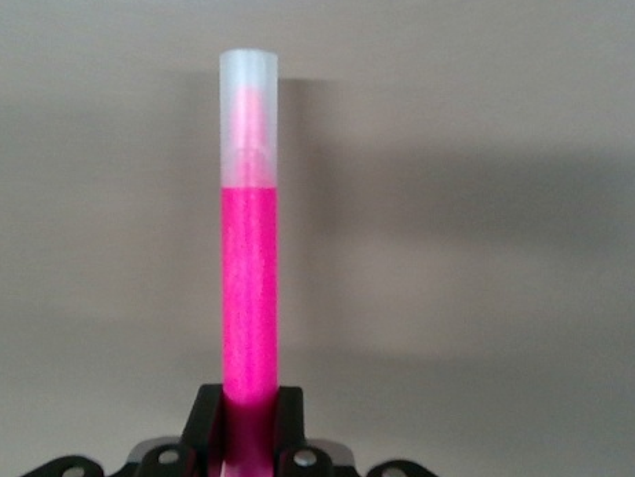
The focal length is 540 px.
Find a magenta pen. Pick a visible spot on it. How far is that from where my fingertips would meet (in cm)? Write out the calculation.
Where the fingertips would meet: pixel (253, 419), depth ≈ 16.4 cm
Magenta pen: pixel (247, 292), depth ≈ 14.5 cm
Forward = object depth - fingertip depth = 14.5 - 16.4 = -1.9 cm
Right of the fingertips ≈ 0.0 cm
Down from the fingertips ≈ -4.1 cm
Total distance = √(forward² + right² + down²) = √((-1.9)² + 0.0² + (-4.1)²) = 4.5 cm
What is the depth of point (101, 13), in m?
0.173
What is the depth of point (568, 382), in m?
0.194
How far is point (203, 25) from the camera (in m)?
0.171
